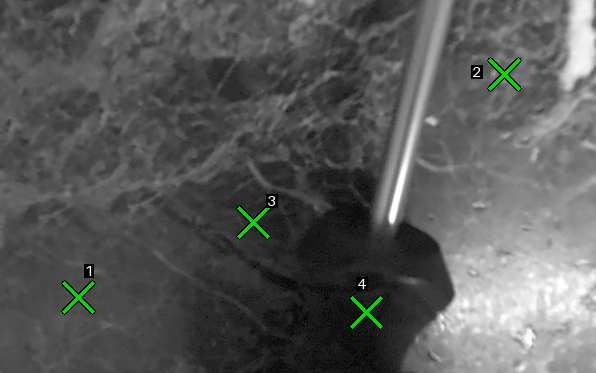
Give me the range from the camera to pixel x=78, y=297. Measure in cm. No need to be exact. 10
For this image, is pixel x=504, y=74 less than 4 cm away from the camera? no
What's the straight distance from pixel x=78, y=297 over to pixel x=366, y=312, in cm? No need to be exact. 6
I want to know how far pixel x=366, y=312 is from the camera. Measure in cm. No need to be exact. 8
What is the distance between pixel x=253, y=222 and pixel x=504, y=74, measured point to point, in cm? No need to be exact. 6
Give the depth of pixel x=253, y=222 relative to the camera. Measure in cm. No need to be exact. 9
